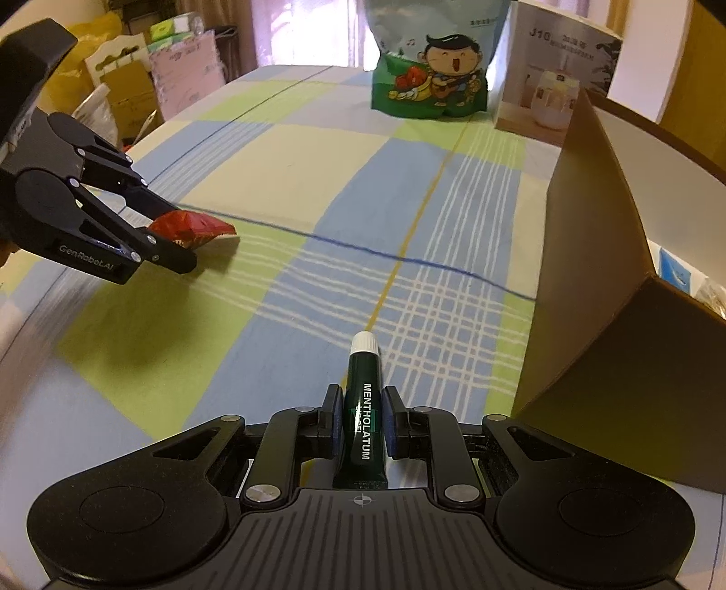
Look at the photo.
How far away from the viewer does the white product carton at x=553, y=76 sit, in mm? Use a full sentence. The white product carton at x=553, y=76 appears at a camera distance of 272 mm.
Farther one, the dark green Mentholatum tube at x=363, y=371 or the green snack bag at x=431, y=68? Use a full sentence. Given the dark green Mentholatum tube at x=363, y=371 and the green snack bag at x=431, y=68, the farther one from the lens is the green snack bag.
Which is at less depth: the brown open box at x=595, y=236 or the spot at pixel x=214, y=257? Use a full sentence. In the depth comparison of the brown open box at x=595, y=236 and the spot at pixel x=214, y=257, the closer one is the brown open box at x=595, y=236.
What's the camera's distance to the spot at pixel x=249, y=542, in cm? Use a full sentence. The distance between the lens and the spot at pixel x=249, y=542 is 4.3 cm.
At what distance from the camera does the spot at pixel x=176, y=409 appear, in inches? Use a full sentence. The spot at pixel x=176, y=409 appears at a camera distance of 6.4 in.
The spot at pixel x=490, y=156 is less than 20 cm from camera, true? No
